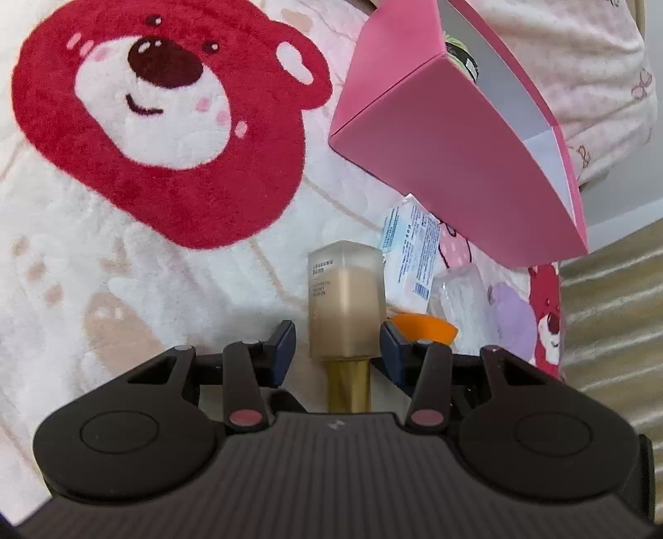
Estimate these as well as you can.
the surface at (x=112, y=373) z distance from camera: 9.8cm.
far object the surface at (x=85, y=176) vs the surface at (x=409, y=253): The surface at (x=409, y=253).
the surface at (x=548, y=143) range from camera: 32.9cm.
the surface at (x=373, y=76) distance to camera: 17.7cm.
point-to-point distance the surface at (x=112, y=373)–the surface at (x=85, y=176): 8.9cm.
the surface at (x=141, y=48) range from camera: 12.8cm.
